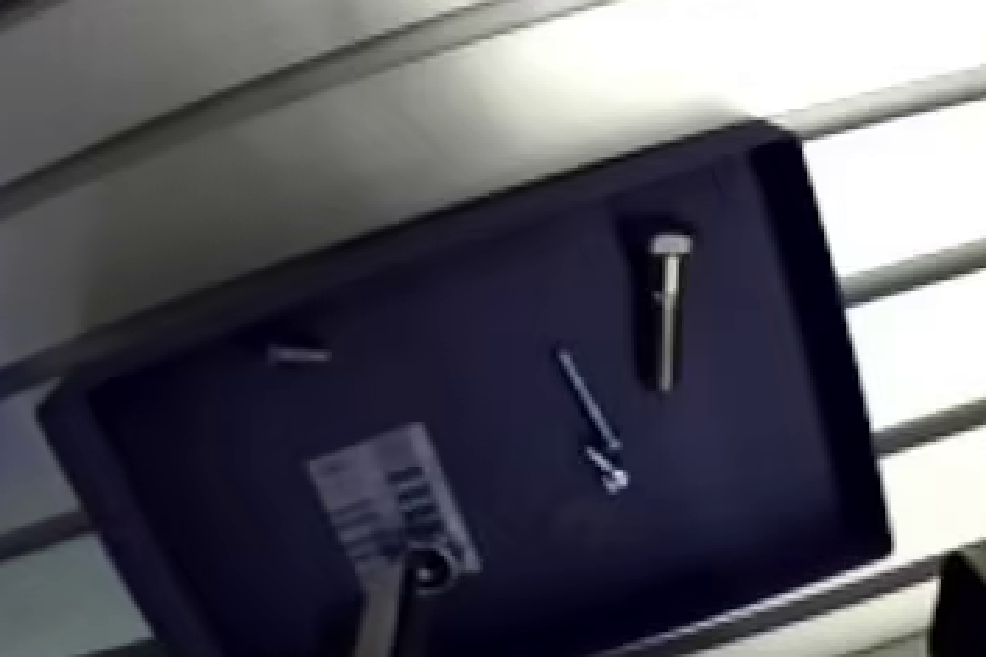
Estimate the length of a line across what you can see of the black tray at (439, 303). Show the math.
Actual span ≈ 20.9 cm
Edge pixels: (117, 561), (848, 346)
Span in the image = sqrt((848 - 117)^2 + (561 - 346)^2) = 762 px
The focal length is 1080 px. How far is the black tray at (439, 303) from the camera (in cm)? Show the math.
Depth = focal length * actual span / span in the image = 1080 * 20.9 / 762 = 29.6 cm
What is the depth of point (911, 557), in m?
0.330
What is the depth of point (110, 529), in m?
0.282
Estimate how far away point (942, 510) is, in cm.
32.2
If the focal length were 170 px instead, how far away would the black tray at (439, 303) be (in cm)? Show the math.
Depth = focal length * actual span / span in the image = 170 * 20.9 / 762 = 4.7 cm
